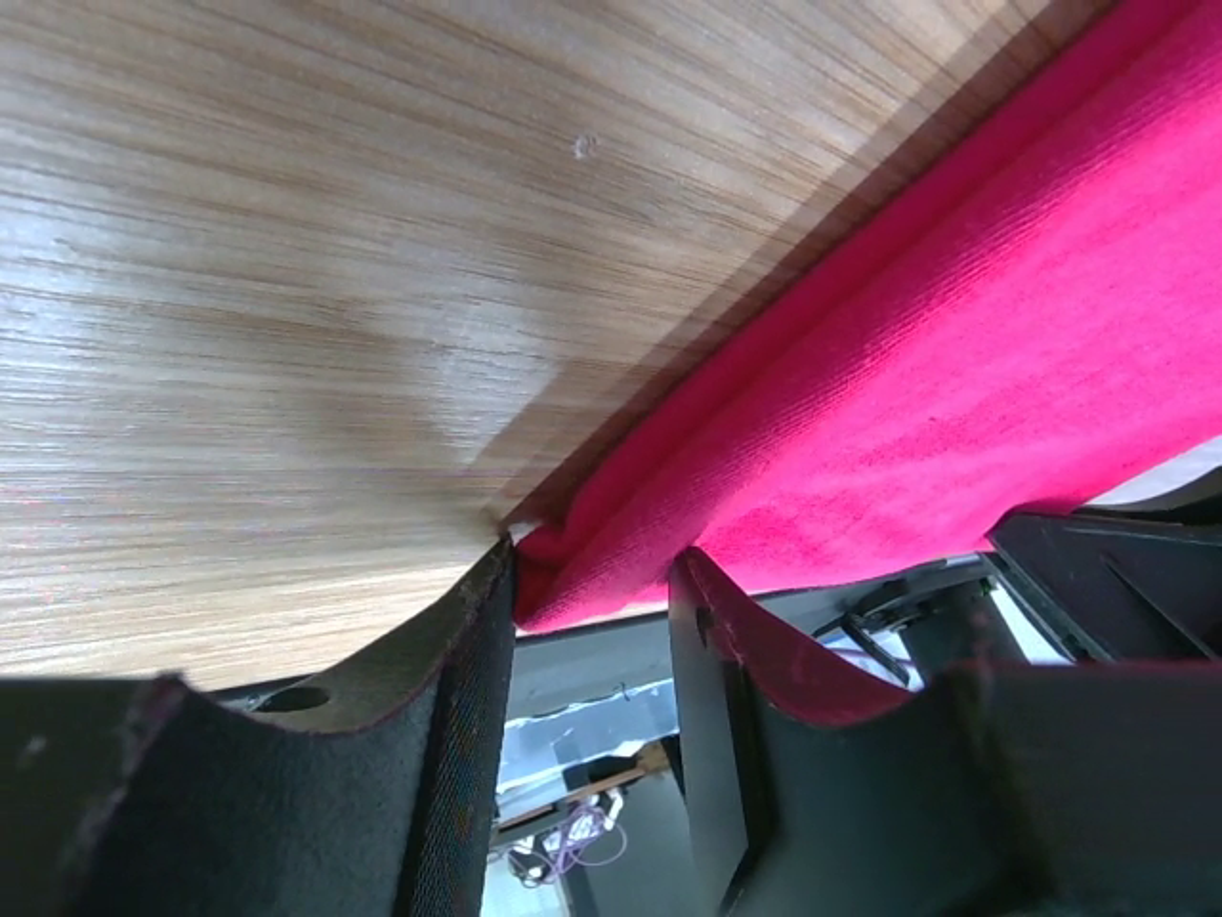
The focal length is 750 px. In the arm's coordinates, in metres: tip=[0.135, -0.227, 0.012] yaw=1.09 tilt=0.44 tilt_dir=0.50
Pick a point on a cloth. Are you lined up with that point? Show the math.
Cloth: pixel (1003, 348)
Going straight down, the gripper lands at: (596, 554)
Gap right in the picture: about 0.074 m
Gap up in the picture: about 0.037 m
Picture right, in the arm's axes = (cos(yaw), sin(yaw)) = (cos(1.09), sin(1.09)) = (0.462, 0.887)
Picture up, in the arm's axes = (-sin(yaw), cos(yaw)) = (-0.887, 0.462)
Move = gap right * picture right + gap up * picture up = 0.074 * (0.462, 0.887) + 0.037 * (-0.887, 0.462) = (0.001, 0.083) m
Goal = tip + move = (0.135, -0.227) + (0.001, 0.083) = (0.136, -0.144) m
Length of the move = sqrt(0.001^2 + 0.083^2) = 0.083 m
Lined up (within 0.02 m)? 0.083 >= 0.02, so no
